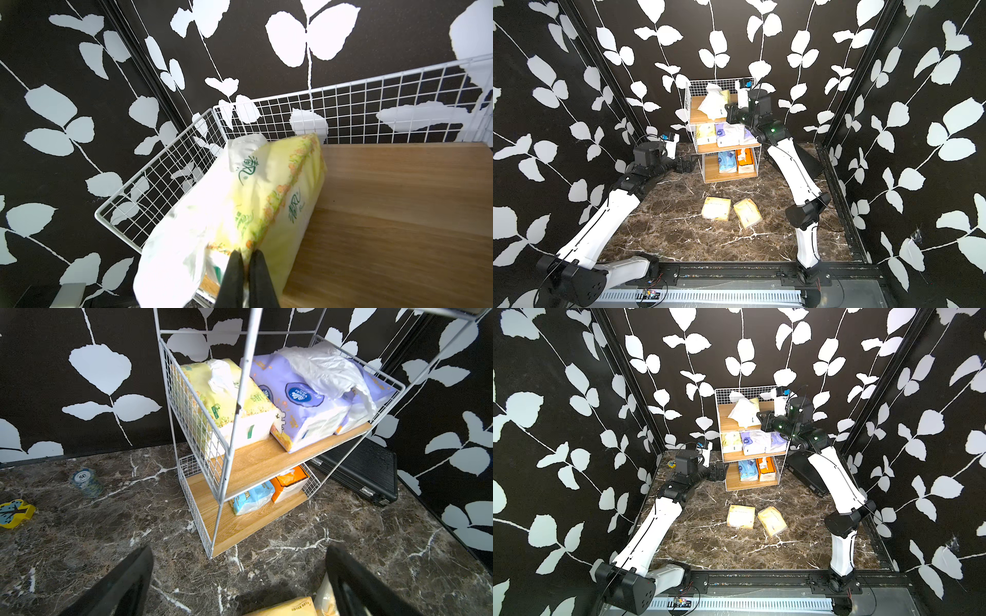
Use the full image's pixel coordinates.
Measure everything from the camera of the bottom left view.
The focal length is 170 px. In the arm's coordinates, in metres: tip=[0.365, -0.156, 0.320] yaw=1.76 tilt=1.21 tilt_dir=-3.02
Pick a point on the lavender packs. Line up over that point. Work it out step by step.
Lavender packs: at (293, 396)
Spot straight below the gripper: (211, 603)
Offset right in the picture ≈ 0.056 m
Offset up in the picture ≈ 0.152 m
Picture right, in the arm's axes = (cos(yaw), sin(yaw)) = (cos(1.76), sin(1.76)) = (-0.188, 0.982)
Picture up, in the arm's axes = (-sin(yaw), cos(yaw)) = (-0.982, -0.188)
Move = offset right × picture right + offset up × picture up = 0.056 × (-0.188, 0.982) + 0.152 × (-0.982, -0.188) = (-0.160, 0.026) m
Goal = tip + move = (0.365, -0.156) + (-0.160, 0.026) = (0.205, -0.130) m
Distance to move = √((-0.160)² + 0.026²) = 0.162 m
Lined up to begin with (within 0.02 m)? 0.162 ≥ 0.02, so no
